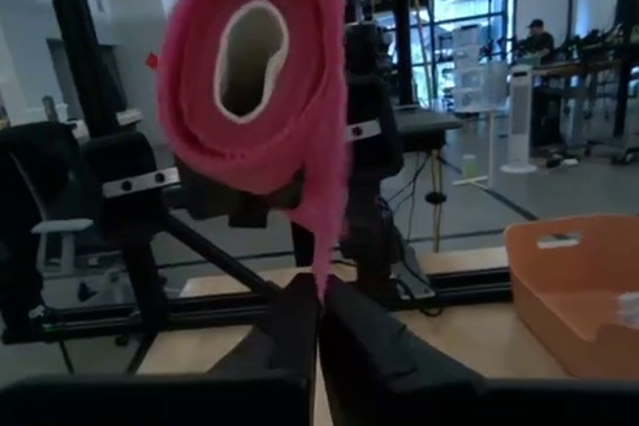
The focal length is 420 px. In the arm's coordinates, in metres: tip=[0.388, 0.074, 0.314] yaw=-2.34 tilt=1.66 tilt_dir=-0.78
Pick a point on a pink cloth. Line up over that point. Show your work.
Pink cloth: at (250, 155)
Where the gripper would land: (316, 290)
Offset right in the image ≈ -0.011 m
Offset up in the image ≈ -0.008 m, after correcting for the viewing angle (in raw pixels, the point is above the landing spot)
Image right, in the arm's axes = (cos(yaw), sin(yaw)) = (cos(-2.34), sin(-2.34)) = (-0.696, -0.718)
Image up, in the arm's axes = (-sin(yaw), cos(yaw)) = (0.718, -0.696)
Move = offset right × image right + offset up × image up = -0.011 × (-0.696, -0.718) + (-0.008) × (0.718, -0.696) = (0.002, 0.013) m
New position = tip + move = (0.388, 0.074) + (0.002, 0.013) = (0.390, 0.087) m
Length of the move = √(0.002² + 0.013²) = 0.013 m
Lined up to begin with (within 0.02 m)? 0.013 < 0.02, so yes
